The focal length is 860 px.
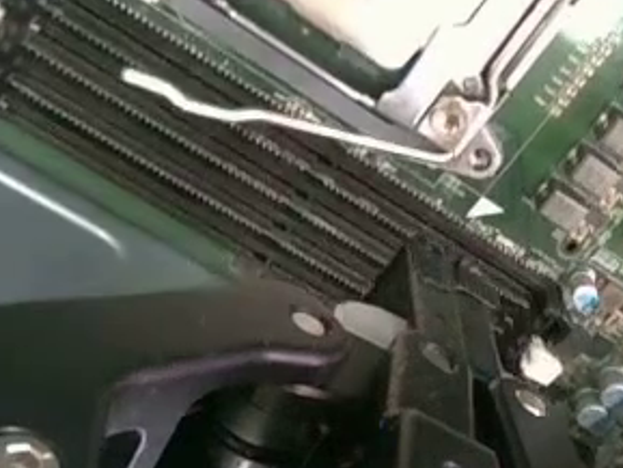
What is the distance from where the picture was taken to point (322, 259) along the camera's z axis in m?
0.214

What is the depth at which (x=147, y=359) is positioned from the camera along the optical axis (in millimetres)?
89

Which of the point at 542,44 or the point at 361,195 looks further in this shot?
the point at 361,195

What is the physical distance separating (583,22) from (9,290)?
0.144 meters

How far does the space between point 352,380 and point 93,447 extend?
0.045 meters

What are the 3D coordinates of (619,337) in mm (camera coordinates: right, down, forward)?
(80, 27, 216)

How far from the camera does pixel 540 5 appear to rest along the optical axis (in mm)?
176

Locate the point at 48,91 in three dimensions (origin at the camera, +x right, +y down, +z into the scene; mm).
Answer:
(-58, -31, 201)

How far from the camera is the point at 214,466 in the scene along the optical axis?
105 mm

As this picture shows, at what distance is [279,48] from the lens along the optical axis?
189 millimetres

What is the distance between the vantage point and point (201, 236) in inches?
8.48

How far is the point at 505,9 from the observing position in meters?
0.177

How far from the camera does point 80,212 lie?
212 millimetres

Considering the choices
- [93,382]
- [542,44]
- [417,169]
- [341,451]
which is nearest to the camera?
[93,382]

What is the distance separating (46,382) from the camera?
79 millimetres

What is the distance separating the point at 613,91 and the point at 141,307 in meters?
0.130

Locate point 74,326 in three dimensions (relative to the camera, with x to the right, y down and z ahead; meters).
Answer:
(-0.024, 0.010, 0.089)

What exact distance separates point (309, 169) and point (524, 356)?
69 millimetres

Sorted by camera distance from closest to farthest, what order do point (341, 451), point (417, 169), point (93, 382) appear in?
1. point (93, 382)
2. point (341, 451)
3. point (417, 169)

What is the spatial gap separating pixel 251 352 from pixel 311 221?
11.2cm

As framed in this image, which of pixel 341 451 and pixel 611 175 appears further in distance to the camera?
pixel 611 175

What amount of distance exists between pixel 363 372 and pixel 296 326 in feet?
0.042

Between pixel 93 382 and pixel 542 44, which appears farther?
pixel 542 44
